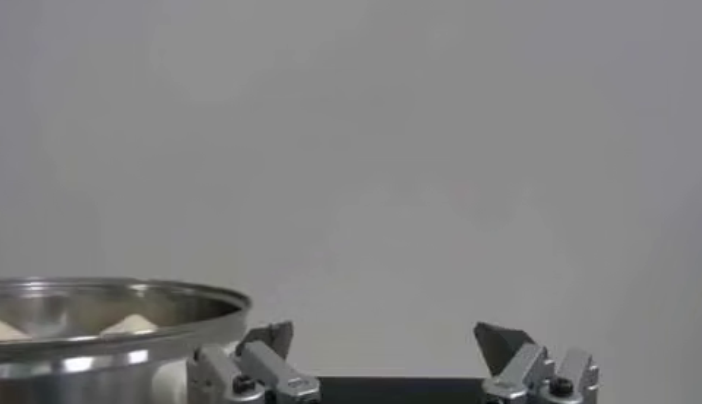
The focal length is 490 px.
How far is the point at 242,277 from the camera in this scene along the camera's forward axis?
700mm

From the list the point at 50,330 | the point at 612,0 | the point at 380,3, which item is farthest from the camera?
the point at 380,3

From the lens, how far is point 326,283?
0.657 metres

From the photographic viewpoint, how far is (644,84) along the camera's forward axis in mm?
533

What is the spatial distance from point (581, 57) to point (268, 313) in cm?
51.8

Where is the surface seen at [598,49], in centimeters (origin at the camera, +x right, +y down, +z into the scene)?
(28.7, -17.6, 55.9)

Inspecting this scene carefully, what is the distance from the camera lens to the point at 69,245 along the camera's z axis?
81.2 centimetres

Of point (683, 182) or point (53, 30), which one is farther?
point (53, 30)

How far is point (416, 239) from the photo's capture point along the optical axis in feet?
2.039

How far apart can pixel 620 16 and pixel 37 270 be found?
0.949m

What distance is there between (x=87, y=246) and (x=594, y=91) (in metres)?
0.778

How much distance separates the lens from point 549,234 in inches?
22.18

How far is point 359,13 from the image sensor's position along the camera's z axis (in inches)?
26.04

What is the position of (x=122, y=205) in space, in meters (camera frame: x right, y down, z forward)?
(-0.364, 0.007, 0.780)

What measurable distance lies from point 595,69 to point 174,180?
59.6cm

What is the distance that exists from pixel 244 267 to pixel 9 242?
474 millimetres

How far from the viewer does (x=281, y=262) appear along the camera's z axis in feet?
2.236

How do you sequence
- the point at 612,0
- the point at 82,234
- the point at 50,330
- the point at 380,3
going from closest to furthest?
the point at 50,330 < the point at 612,0 < the point at 380,3 < the point at 82,234

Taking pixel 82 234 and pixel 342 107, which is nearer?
pixel 342 107

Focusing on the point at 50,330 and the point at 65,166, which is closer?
the point at 50,330

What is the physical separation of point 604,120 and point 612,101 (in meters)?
0.022

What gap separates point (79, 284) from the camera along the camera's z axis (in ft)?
1.594

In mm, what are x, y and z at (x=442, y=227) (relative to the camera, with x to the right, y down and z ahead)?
(116, 33, 611)
